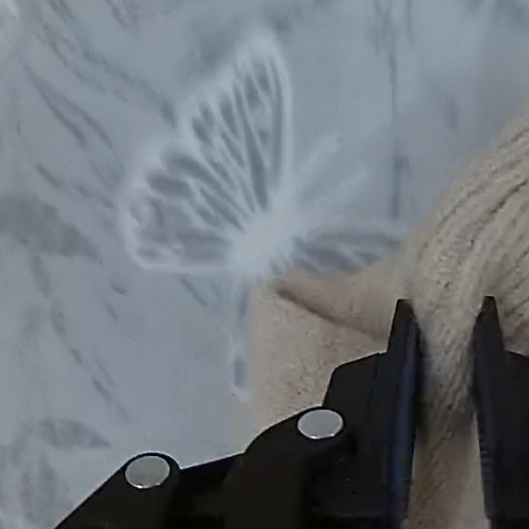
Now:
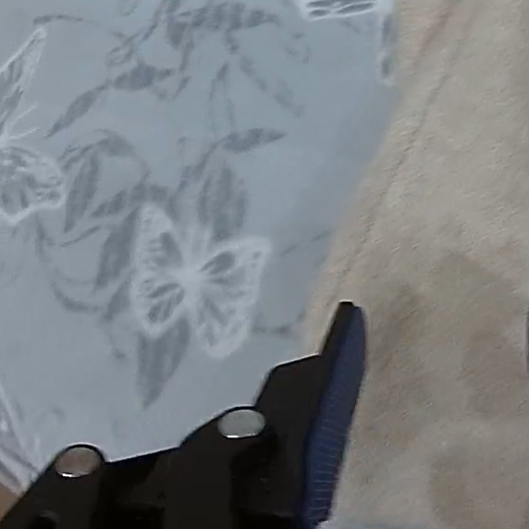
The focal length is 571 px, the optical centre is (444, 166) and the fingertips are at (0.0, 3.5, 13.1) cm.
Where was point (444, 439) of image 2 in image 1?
out of view
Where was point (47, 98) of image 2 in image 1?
out of view
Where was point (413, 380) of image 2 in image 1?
out of view
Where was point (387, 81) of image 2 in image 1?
[241, 394]
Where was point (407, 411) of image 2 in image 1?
out of view
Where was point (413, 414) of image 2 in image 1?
out of view
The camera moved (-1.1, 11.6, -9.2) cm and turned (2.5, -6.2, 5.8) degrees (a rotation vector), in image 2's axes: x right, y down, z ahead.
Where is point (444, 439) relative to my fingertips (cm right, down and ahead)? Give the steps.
In image 1: out of view, so can't triangulate
Depth ≈ 15.5 cm
Right of the camera ≈ 0.0 cm
Down from the camera ≈ 8.1 cm
From the fingertips = (right, down, depth) − fingertips = (0.0, 8.1, 15.5) − (0.0, 3.5, 13.1) = (0.0, 4.6, 2.4) cm
Between the fingers? no
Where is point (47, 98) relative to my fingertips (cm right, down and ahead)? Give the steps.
In image 1: out of view, so can't triangulate
Depth ≈ 26.2 cm
Right of the camera ≈ -22.3 cm
Down from the camera ≈ -3.8 cm
From the fingertips = (right, down, depth) − fingertips = (-22.3, -3.8, 26.2) − (0.0, 3.5, 13.1) = (-22.3, -7.3, 13.1) cm
Between the fingers? no
